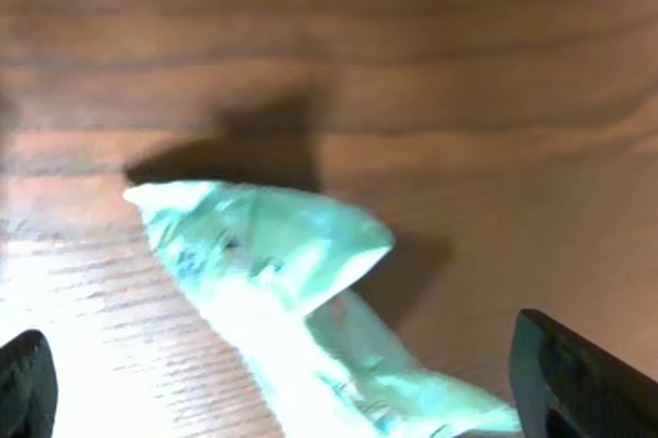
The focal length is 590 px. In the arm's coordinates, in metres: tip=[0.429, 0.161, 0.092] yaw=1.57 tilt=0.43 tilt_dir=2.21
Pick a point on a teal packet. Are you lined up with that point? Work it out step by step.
Teal packet: at (266, 249)
Spot straight below the gripper: (168, 227)
Gap right in the picture ≈ 0.022 m
Gap up in the picture ≈ -0.001 m
Picture right, in the arm's axes = (cos(yaw), sin(yaw)) = (cos(1.57), sin(1.57)) = (0.001, 1.000)
Picture up, in the arm's axes = (-sin(yaw), cos(yaw)) = (-1.000, 0.001)
Move = gap right · picture right + gap up · picture up = 0.022 · (0.001, 1.000) + (-0.001) · (-1.000, 0.001) = (0.001, 0.022) m
Target = tip + move = (0.429, 0.161) + (0.001, 0.022) = (0.430, 0.183) m
Length of the move = √(0.001² + 0.022²) = 0.022 m
Lined up (within 0.02 m)? 0.022 ≥ 0.02, so no
